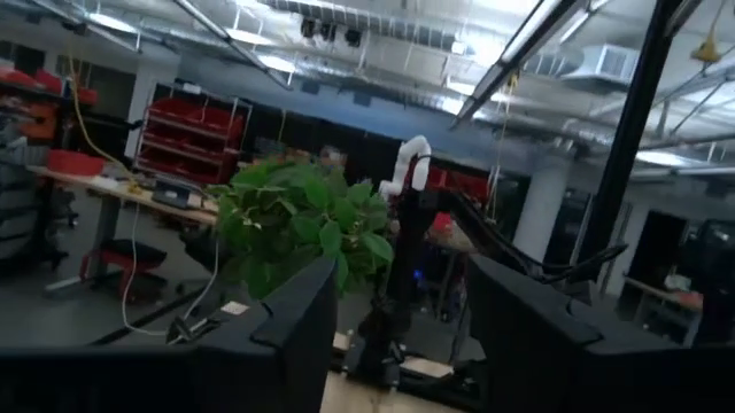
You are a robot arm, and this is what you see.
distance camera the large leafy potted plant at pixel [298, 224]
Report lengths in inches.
15

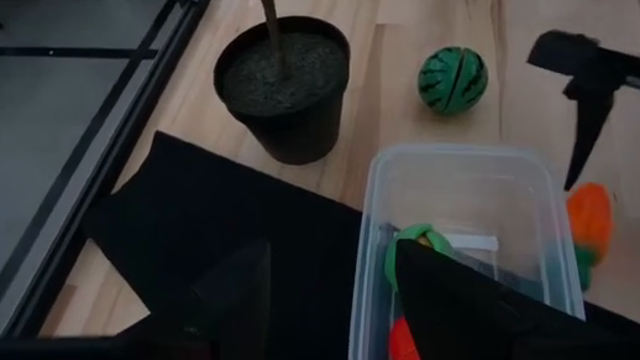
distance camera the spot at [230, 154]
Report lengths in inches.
17

